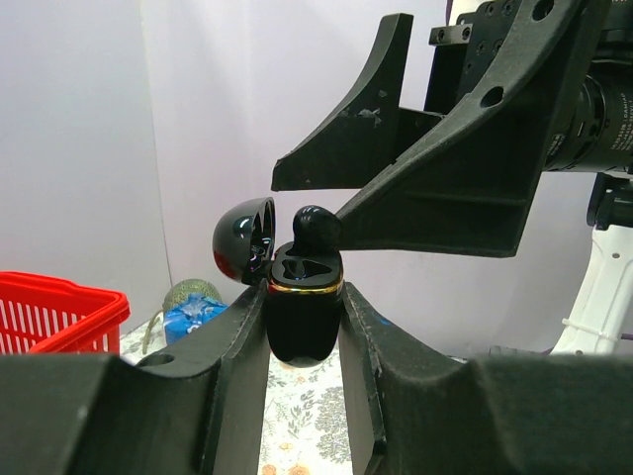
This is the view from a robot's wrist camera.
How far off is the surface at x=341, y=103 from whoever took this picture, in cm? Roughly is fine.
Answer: 23 cm.
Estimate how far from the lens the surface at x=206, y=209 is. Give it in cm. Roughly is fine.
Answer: 88 cm.
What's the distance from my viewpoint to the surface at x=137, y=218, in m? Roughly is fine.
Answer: 0.86 m.
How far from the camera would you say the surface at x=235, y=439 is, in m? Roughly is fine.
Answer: 0.07 m.
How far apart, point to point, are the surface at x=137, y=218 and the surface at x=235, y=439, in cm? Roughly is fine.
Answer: 87 cm.
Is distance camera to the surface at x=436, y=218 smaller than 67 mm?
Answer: No.
